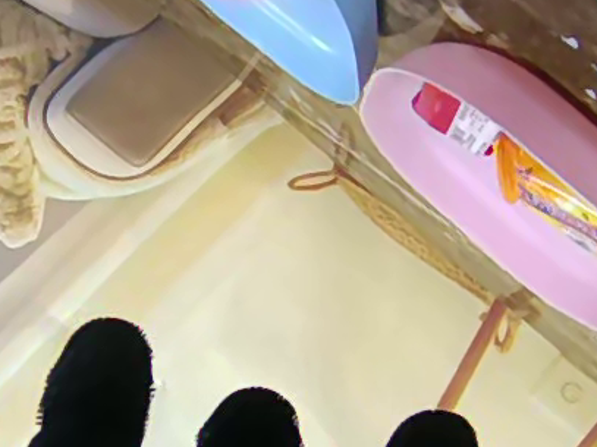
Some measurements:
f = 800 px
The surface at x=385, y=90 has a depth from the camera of 30.5 cm.
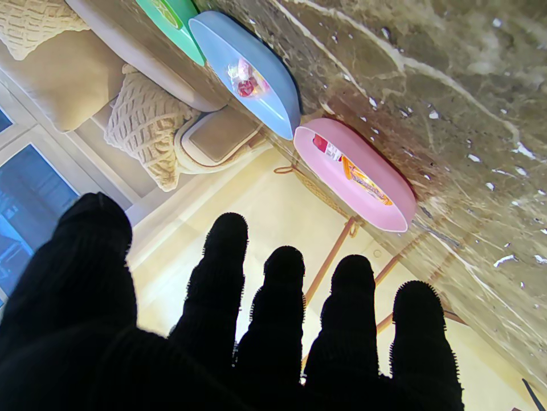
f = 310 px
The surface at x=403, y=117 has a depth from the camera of 18.9 cm.
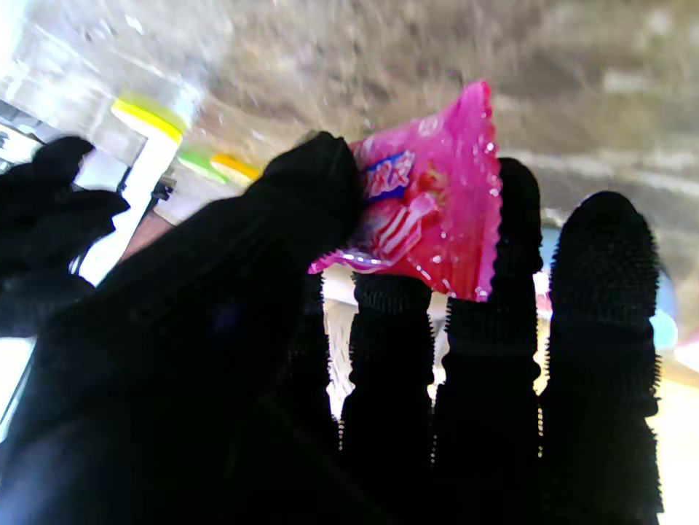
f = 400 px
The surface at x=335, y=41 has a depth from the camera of 12.5 cm.
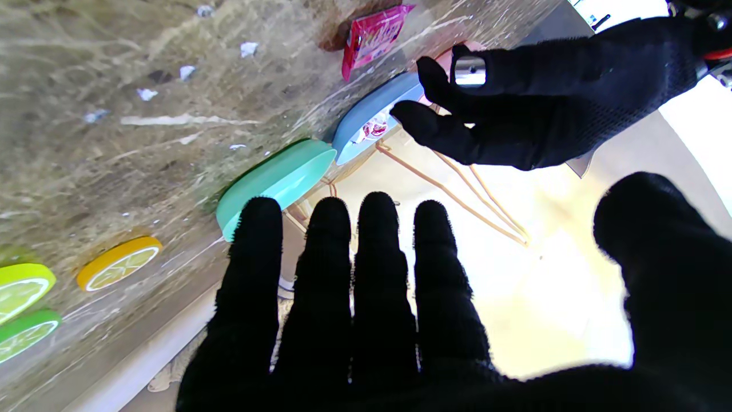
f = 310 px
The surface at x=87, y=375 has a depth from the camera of 41.7 cm.
